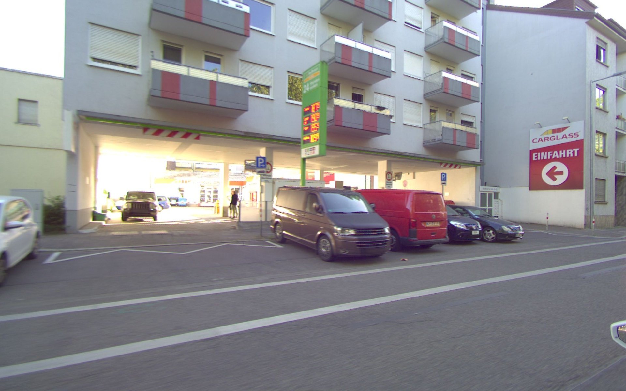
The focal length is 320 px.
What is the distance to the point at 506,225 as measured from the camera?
12.9 m

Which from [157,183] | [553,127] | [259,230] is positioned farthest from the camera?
[157,183]

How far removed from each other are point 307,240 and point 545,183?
19.5 m

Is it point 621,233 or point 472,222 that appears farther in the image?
point 621,233

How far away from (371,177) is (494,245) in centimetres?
2151

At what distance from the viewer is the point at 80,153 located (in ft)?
38.4

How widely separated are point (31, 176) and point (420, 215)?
20292 mm

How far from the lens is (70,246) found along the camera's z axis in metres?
8.81

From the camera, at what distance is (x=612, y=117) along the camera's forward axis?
21997 millimetres

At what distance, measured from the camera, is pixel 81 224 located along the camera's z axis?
1201 centimetres

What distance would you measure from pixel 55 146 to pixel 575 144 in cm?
3055

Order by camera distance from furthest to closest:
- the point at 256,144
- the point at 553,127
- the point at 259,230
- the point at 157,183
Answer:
the point at 157,183, the point at 553,127, the point at 256,144, the point at 259,230

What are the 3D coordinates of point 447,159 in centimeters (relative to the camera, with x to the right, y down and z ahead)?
(855, -236, 2071)

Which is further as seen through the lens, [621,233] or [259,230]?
[621,233]

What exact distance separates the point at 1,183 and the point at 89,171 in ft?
22.0

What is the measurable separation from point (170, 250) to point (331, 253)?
171 inches

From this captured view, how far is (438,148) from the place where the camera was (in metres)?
20.5

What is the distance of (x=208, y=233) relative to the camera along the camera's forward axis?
1158cm

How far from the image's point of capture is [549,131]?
68.7 feet

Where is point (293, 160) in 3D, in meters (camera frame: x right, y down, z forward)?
(-1.49, -2.44, 21.87)

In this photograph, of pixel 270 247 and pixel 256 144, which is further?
pixel 256 144

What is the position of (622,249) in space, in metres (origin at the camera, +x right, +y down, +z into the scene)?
(10.01, 1.60, 10.45)

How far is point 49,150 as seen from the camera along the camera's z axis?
1787 cm
